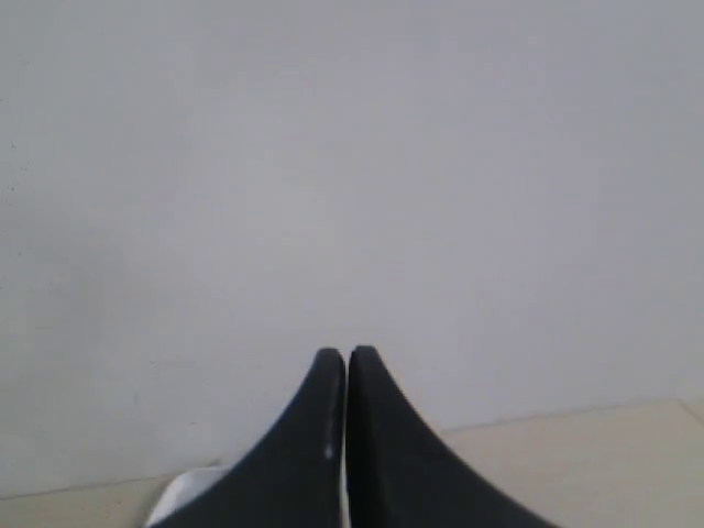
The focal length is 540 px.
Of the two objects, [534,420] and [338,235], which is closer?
[338,235]

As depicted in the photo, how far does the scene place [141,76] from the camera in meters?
0.52

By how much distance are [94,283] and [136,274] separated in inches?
1.94

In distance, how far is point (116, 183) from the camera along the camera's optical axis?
22.05 inches

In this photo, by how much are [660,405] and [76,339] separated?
0.69 m

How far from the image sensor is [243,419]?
68.3 centimetres

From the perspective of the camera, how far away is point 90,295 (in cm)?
60.7

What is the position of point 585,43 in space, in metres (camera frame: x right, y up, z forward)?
(0.219, 0.183, 0.507)

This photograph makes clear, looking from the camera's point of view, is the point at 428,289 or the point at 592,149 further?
the point at 428,289

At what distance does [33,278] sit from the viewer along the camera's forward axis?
0.60m

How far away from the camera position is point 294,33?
1.651ft

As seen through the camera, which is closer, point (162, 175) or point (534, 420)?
point (162, 175)

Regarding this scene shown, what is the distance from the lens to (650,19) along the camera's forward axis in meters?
0.50

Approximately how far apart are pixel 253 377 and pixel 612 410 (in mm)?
434

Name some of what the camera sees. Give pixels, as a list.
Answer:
- tray (184, 496)

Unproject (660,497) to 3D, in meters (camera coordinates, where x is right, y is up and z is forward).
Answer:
(0.291, -0.240, 0.511)

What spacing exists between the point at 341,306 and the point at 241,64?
0.912 ft

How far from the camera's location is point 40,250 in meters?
0.59
